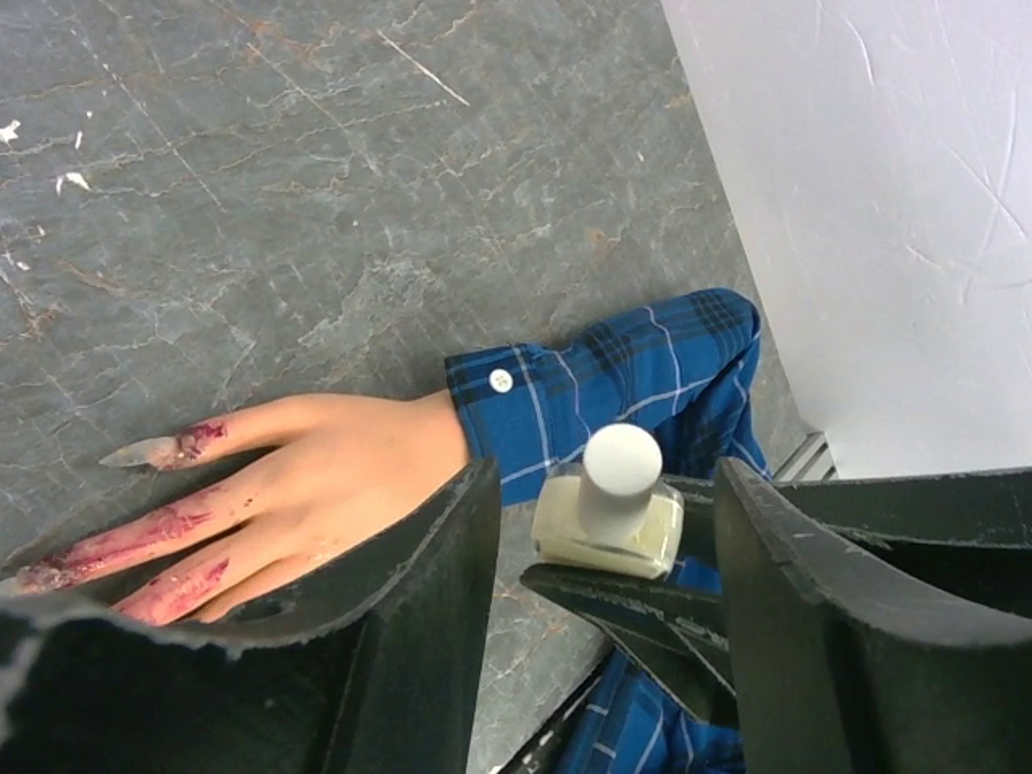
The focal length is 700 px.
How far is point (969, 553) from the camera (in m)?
0.166
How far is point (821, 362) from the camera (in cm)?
78.4
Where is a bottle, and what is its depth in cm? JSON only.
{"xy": [608, 511], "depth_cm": 15.3}
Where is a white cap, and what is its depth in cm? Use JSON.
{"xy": [623, 458], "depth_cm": 13.9}
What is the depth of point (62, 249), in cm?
26.4
